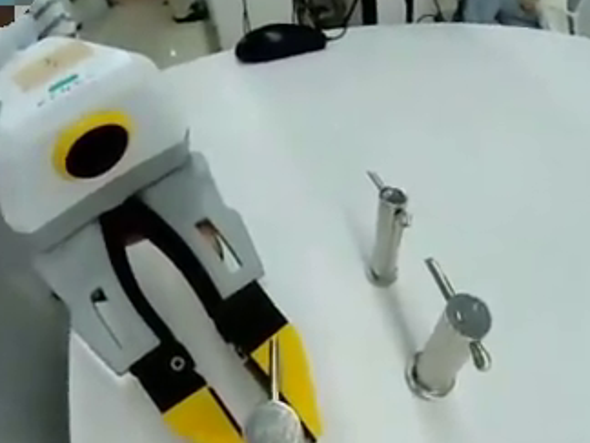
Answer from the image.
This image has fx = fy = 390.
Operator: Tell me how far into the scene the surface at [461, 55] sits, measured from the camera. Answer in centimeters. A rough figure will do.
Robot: 43 cm
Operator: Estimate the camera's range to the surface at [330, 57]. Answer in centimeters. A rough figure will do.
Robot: 43 cm
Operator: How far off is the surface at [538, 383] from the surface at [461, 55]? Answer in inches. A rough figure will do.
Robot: 16 in
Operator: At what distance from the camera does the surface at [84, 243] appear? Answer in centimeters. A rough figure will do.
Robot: 13 cm
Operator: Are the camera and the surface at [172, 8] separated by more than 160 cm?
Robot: yes
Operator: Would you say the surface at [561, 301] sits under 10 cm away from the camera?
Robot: no
